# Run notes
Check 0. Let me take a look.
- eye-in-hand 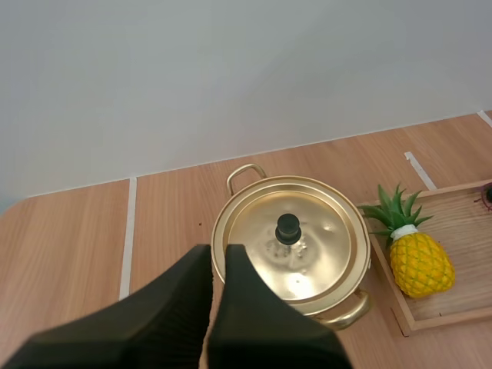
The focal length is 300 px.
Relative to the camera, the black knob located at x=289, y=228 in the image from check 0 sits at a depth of 30.2 centimetres.
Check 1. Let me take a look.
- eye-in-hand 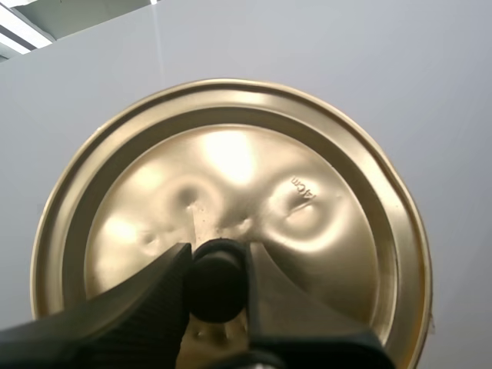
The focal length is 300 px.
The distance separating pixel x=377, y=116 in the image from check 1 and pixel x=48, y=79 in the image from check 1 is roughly 35.1 centimetres.
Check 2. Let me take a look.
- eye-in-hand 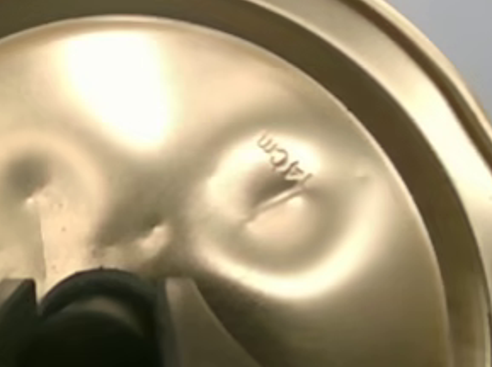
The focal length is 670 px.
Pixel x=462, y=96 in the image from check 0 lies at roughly 48.5 centimetres from the camera.
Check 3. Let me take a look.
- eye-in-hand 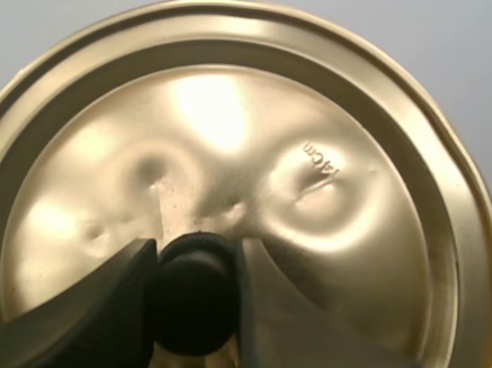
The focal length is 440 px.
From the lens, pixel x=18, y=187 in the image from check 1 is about 31.4 centimetres away.
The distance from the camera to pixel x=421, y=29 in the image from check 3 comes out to 27.6 centimetres.
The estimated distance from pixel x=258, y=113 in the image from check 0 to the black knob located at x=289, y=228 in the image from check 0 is 20.5 centimetres.
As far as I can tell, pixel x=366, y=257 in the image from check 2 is 14.1 centimetres from the camera.
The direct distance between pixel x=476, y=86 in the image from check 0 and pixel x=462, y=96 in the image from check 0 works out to 2.3 centimetres.
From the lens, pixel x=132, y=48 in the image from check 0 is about 33.3 centimetres away.
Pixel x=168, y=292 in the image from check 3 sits 11.7 centimetres from the camera.
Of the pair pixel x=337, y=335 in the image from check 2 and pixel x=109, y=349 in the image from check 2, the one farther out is pixel x=337, y=335 in the image from check 2.
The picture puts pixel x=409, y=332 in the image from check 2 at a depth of 14.2 centimetres.
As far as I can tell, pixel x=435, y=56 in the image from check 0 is 41.4 centimetres from the camera.
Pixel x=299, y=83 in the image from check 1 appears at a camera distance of 29.2 centimetres.
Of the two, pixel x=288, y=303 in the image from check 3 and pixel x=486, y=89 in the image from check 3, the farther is pixel x=486, y=89 in the image from check 3.
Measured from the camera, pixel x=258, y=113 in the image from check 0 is 44.0 centimetres away.
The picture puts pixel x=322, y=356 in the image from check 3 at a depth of 6.4 centimetres.
